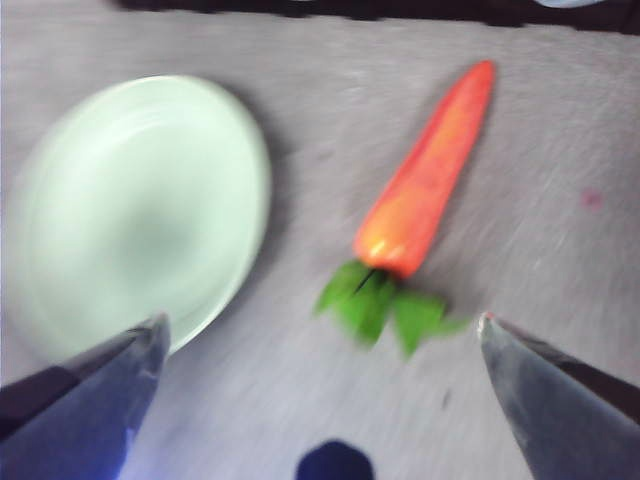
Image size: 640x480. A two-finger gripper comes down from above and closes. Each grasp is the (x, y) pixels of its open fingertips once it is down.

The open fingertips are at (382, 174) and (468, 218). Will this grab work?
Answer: Yes

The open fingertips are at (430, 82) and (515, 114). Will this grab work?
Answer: No

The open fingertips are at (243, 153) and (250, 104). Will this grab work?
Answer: No

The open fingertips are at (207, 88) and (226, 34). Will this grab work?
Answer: No

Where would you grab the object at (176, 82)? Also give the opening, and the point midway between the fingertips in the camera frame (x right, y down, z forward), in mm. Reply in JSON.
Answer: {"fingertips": [[182, 136], [241, 77]], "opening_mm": 61, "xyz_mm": [-85, -96, 332]}

